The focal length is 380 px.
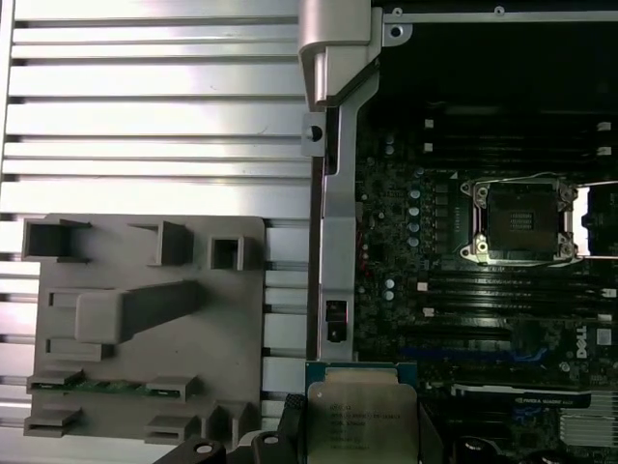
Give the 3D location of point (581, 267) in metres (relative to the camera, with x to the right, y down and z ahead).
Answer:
(0.228, 0.026, 0.315)

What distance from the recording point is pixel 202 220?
0.35 m

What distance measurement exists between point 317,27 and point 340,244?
110 mm

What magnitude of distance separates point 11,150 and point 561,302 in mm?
530

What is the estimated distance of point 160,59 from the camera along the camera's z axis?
0.37 meters

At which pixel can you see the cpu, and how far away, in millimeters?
(362, 419), 134 millimeters

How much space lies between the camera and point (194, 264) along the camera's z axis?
0.35 metres

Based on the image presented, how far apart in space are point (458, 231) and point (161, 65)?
1.046ft

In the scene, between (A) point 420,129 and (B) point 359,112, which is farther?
(A) point 420,129

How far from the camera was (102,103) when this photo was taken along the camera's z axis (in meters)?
0.37

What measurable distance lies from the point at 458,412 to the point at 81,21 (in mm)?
508

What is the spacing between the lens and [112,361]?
351mm

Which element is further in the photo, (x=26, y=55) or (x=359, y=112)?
(x=26, y=55)

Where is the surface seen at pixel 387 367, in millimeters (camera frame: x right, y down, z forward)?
(30, 50, 144)

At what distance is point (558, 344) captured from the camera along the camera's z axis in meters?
0.31

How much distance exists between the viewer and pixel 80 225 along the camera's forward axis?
35.3cm

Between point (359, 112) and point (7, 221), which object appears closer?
point (359, 112)

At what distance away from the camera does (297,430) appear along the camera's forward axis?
0.11 metres
